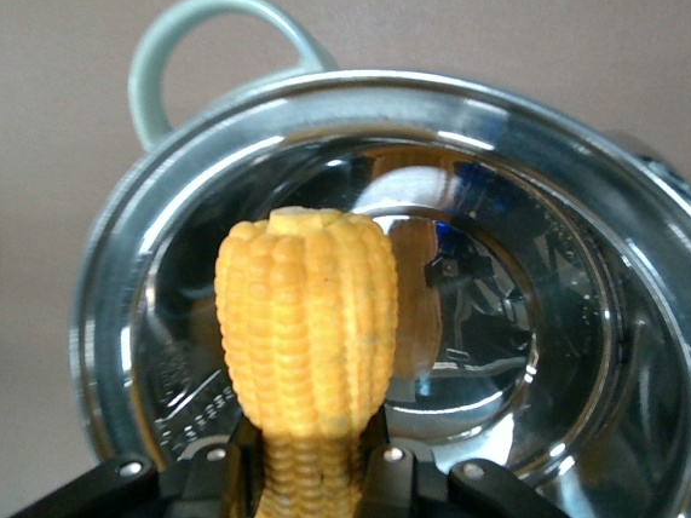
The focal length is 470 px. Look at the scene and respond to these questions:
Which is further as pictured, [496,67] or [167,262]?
[496,67]

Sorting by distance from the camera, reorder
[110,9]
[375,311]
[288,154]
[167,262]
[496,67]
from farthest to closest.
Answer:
[110,9] → [496,67] → [167,262] → [288,154] → [375,311]

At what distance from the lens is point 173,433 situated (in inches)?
8.20

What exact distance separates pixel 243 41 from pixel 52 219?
0.199 m

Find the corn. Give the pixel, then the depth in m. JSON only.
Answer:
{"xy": [305, 322], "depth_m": 0.112}

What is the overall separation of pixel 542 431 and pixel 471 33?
202 mm

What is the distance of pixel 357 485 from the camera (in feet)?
0.424

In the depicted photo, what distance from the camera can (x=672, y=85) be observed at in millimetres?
217

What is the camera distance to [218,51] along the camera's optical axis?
27.4cm

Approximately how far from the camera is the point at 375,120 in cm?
13.4

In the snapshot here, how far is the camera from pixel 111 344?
0.191 meters

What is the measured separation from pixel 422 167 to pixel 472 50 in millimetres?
74

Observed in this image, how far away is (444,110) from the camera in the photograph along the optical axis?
0.127 metres

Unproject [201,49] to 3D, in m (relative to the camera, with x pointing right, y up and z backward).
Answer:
(-0.086, 0.126, -0.277)

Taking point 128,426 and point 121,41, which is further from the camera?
point 121,41

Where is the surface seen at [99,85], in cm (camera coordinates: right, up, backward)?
(-16.0, 11.3, -30.2)

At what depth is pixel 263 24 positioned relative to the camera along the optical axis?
263 millimetres

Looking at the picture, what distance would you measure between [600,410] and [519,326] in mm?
52
